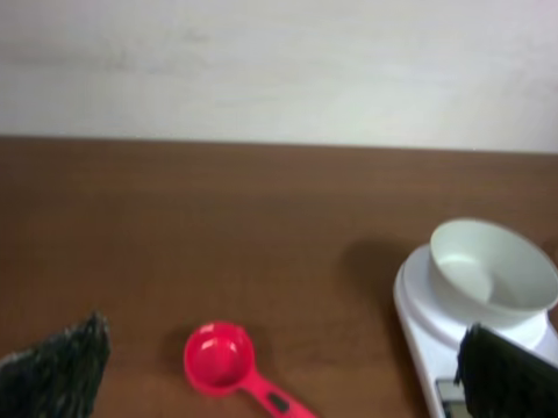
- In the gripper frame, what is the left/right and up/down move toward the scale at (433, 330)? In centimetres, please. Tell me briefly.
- Shift 13.6 cm right and 18.7 cm down.
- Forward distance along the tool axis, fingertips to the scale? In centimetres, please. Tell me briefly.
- It's 19.9 cm.
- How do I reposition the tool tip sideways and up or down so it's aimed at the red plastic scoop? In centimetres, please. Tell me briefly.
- Slide 6.5 cm left and 19.7 cm down.
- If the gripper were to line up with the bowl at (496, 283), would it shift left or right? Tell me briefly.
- Hmm, right.
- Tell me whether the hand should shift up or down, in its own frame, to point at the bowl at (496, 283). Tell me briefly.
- Go down.
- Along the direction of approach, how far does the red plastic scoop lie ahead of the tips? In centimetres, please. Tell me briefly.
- 17.9 cm from the fingertips.
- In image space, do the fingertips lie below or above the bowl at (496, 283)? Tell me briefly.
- In the photo, the fingertips are below the bowl at (496, 283).
